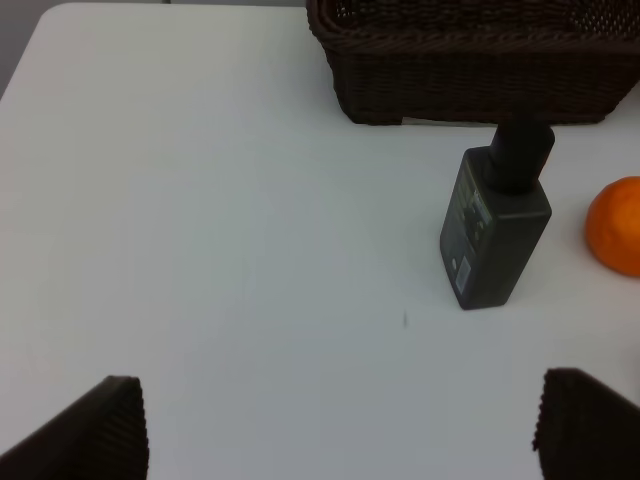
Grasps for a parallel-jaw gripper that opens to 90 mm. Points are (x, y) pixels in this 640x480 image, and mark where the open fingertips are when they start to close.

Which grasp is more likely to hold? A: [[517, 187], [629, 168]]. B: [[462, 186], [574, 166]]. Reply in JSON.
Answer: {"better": "B", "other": "finger_hits_object"}

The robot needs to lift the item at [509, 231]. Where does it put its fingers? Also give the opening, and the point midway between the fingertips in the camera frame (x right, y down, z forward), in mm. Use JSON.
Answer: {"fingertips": [[466, 146], [560, 194]], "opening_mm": 63, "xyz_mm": [115, -40, 365]}

